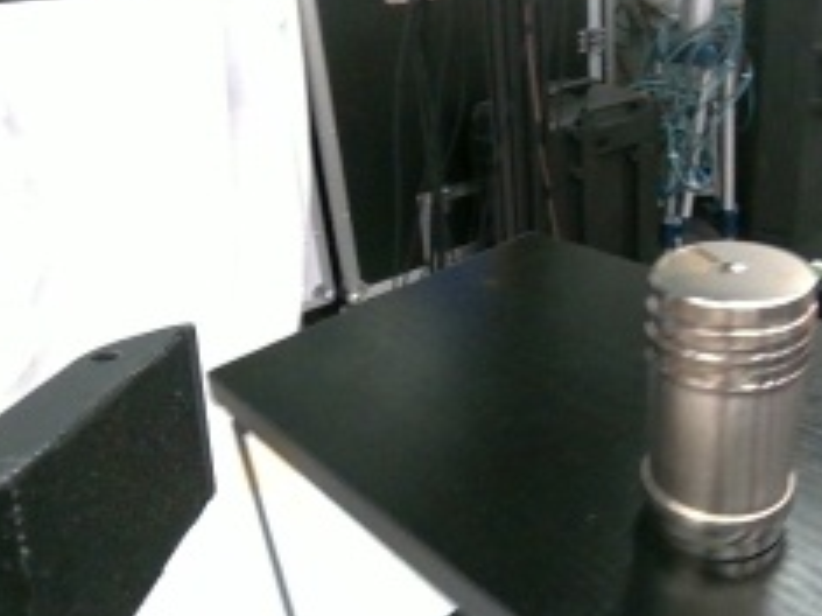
Taking depth into account, what's the distance between the ribbed steel cylinder at pixel x=725, y=404 and the low black shelf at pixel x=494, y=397? Report lengths in inches. No need to be exact. Say it as you would aloud.
Five inches
Can you tell how far the low black shelf is from the camera? Report lengths in inches. No need to be exact. Say it as you would aloud.
Eleven inches
How long is the ribbed steel cylinder in actual size? Report lengths in inches. No need to be exact. Say it as you would aloud.
Four inches
